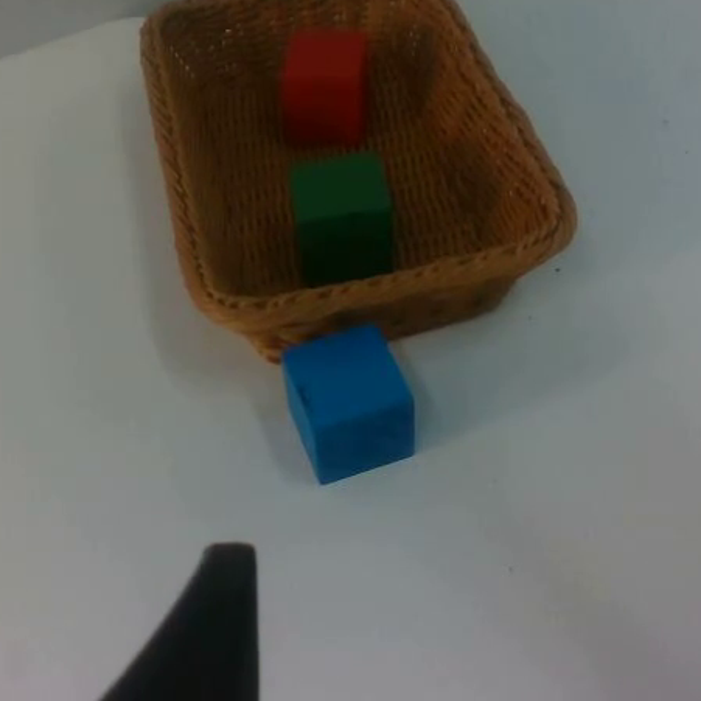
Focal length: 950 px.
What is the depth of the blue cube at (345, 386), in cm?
45.4
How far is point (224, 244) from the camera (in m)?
0.541
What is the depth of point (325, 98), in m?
0.573
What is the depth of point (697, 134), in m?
0.589
